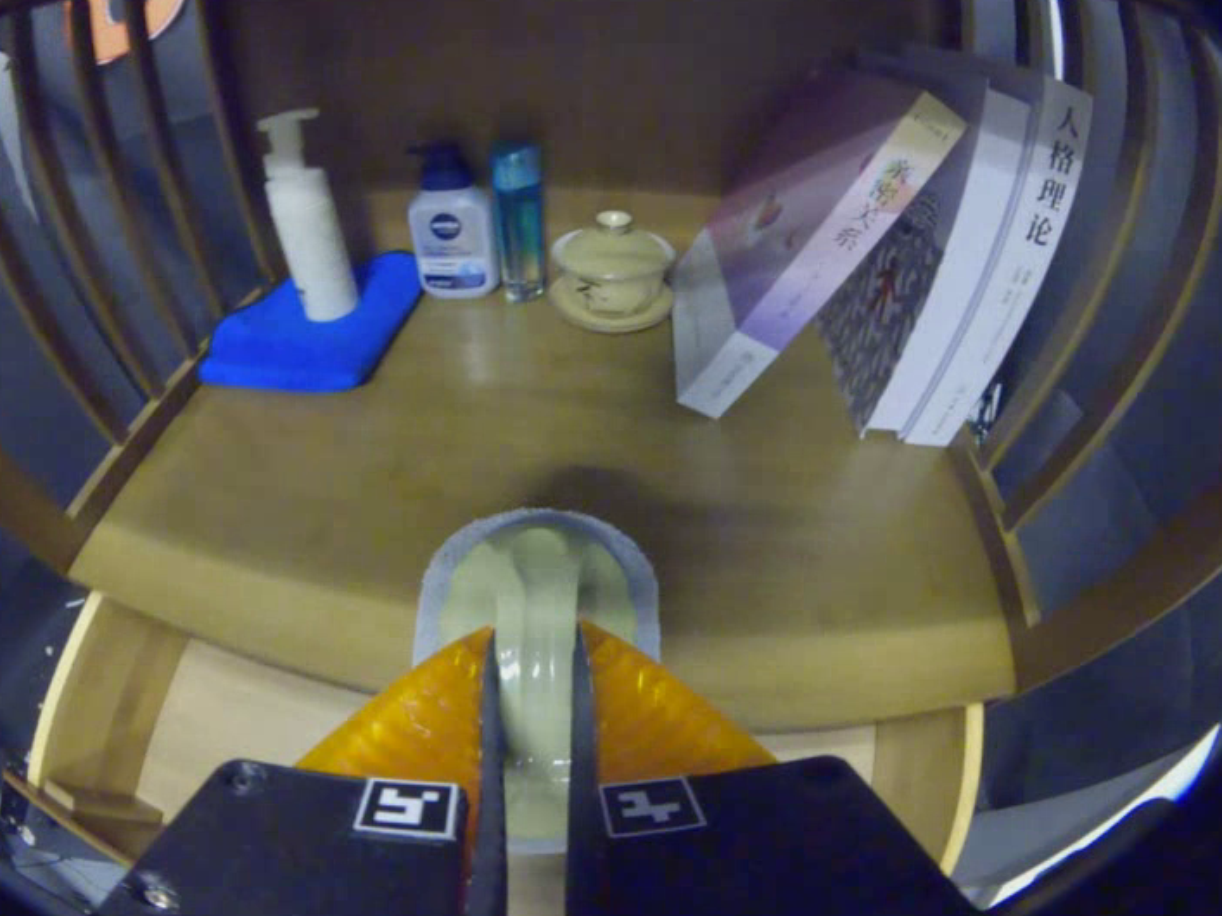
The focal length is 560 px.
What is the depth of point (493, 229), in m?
0.392
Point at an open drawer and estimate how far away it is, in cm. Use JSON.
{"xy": [235, 714], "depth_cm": 28.0}
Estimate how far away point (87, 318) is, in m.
0.259
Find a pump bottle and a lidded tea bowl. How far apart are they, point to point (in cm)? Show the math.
Pump bottle: at (308, 222), depth ≈ 34.1 cm
Lidded tea bowl: at (612, 270), depth ≈ 34.3 cm
Offset across the image ≈ 21.2 cm
Depth offset = 34.3 − 34.1 = 0.2 cm
Total distance = √(offset across the image² + depth offset²) = √(21.2² + 0.2²) = 21.2 cm
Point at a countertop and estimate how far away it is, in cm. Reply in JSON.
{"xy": [804, 557], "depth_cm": 24.2}
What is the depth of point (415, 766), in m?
0.077
